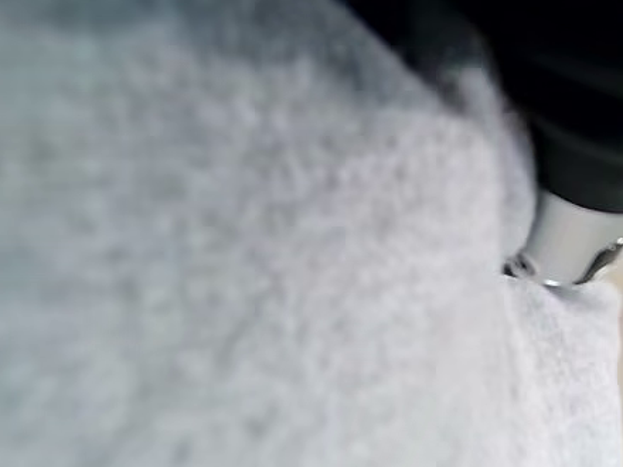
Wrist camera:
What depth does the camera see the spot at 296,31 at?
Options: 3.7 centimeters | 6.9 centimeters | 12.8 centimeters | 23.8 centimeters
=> 6.9 centimeters
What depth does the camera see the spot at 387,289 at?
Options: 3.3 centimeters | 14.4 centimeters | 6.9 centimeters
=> 6.9 centimeters
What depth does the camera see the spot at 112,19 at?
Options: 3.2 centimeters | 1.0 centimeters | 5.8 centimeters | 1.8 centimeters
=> 5.8 centimeters
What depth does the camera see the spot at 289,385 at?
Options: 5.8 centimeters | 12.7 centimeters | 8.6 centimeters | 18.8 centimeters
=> 5.8 centimeters
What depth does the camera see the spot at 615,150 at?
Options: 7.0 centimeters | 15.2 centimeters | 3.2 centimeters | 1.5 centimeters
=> 7.0 centimeters
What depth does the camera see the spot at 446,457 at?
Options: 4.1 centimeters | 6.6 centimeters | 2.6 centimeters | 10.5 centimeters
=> 6.6 centimeters
